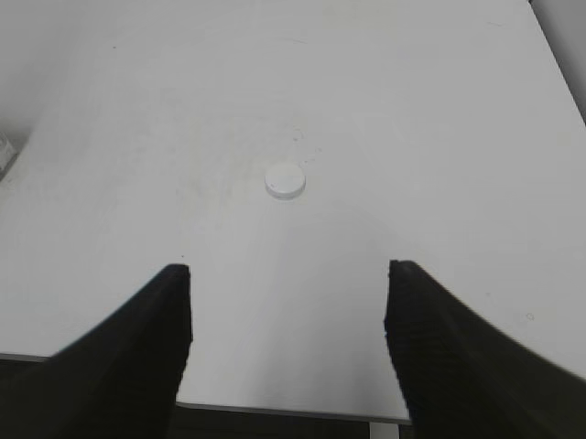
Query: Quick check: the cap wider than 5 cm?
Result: Nope.
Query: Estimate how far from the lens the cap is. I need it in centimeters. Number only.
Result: 43.7
